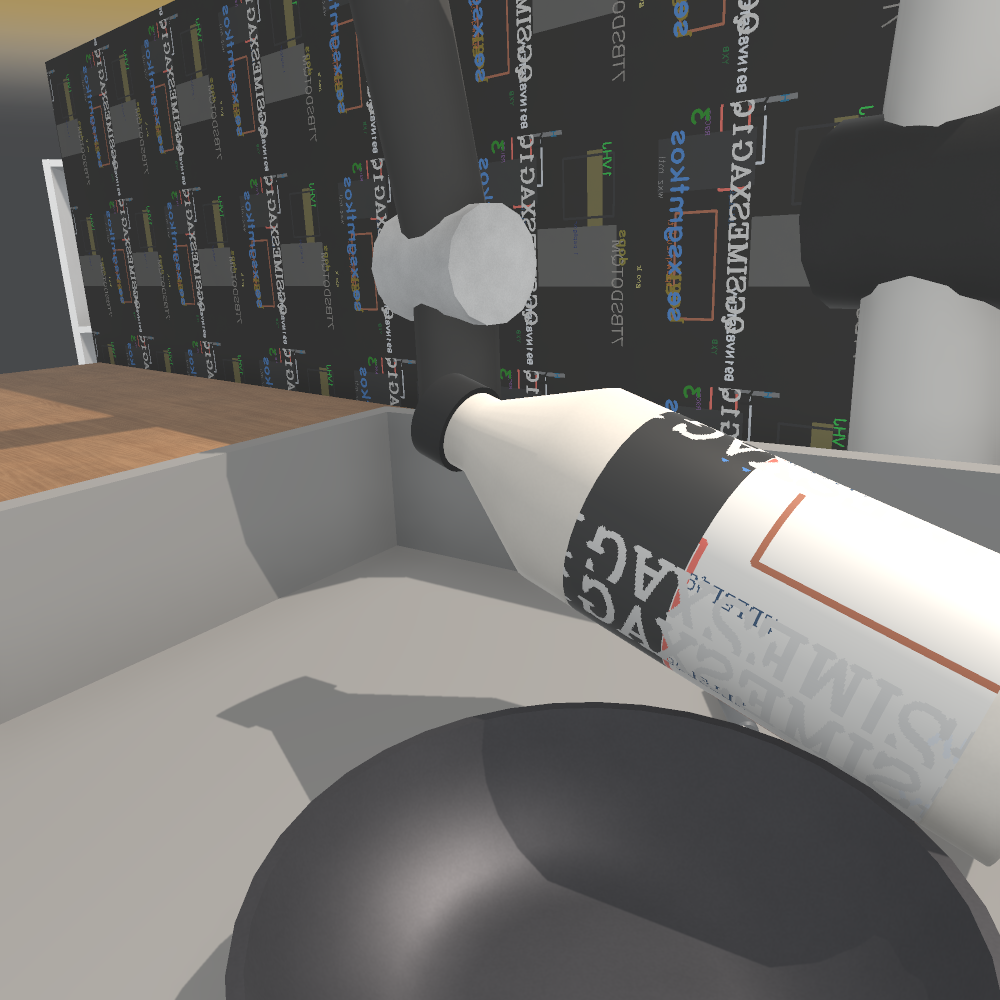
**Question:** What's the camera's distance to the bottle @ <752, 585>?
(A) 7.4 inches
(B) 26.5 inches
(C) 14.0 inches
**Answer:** A

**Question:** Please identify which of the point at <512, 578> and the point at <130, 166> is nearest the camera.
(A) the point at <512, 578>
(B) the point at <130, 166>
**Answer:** A

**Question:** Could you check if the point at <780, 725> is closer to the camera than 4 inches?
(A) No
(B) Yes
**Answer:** A

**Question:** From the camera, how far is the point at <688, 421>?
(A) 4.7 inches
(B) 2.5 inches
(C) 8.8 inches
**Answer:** C

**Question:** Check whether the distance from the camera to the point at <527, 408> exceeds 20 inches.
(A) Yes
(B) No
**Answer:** B

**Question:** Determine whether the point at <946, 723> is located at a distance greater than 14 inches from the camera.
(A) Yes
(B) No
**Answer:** B

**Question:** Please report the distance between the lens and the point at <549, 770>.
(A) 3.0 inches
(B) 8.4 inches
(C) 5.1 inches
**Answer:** B

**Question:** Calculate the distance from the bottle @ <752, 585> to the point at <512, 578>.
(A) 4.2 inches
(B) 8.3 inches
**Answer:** B

